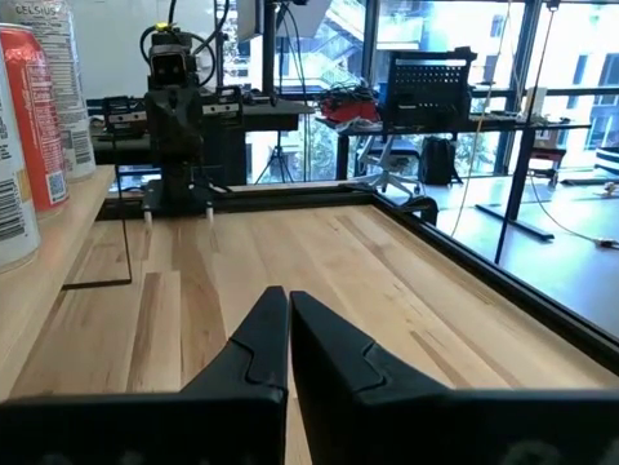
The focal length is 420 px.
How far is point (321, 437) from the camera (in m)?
0.076
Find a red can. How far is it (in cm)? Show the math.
Pixel: (26, 63)
Edges: (19, 26), (56, 211)
Apparent size = √((56 − 19)² + (211 − 26)²) = 189 px
Physical size ≈ 11.9 cm
Distance from the camera = focal length × physical size / apparent size = 420 × 11.9 / 189 = 26.4 cm
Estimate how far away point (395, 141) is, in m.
3.867
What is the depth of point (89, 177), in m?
0.398
